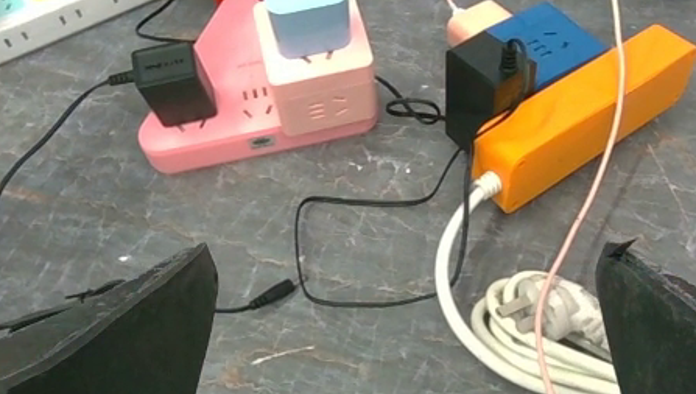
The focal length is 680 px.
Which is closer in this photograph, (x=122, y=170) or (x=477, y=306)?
(x=477, y=306)

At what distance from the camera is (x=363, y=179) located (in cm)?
42.8

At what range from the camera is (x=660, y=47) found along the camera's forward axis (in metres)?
0.391

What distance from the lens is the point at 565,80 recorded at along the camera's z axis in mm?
379

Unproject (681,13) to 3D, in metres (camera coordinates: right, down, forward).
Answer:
(0.257, -0.142, 0.493)

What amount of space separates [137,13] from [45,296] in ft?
0.836

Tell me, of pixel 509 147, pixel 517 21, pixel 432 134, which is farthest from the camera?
pixel 432 134

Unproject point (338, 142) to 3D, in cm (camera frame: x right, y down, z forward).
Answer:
(-0.5, -3.6, 44.9)

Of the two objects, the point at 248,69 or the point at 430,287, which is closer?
the point at 430,287

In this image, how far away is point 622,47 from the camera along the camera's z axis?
37.0cm

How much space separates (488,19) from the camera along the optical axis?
0.448m

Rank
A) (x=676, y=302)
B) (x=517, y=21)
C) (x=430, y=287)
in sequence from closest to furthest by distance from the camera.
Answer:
(x=676, y=302)
(x=430, y=287)
(x=517, y=21)

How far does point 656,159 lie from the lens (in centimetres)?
41.3

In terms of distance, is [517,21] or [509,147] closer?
[509,147]

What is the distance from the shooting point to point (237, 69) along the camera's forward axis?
44.6 cm

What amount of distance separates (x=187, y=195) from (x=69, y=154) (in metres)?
0.095

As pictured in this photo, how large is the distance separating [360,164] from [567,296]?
16.6cm

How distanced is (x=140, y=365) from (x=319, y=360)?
0.255m

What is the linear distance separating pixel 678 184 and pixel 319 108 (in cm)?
22.5

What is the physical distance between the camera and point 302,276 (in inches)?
15.41

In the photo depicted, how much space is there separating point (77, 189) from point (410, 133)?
218mm

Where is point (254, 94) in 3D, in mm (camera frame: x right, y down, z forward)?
(-58, -66, 436)

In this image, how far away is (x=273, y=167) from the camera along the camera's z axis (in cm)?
44.3
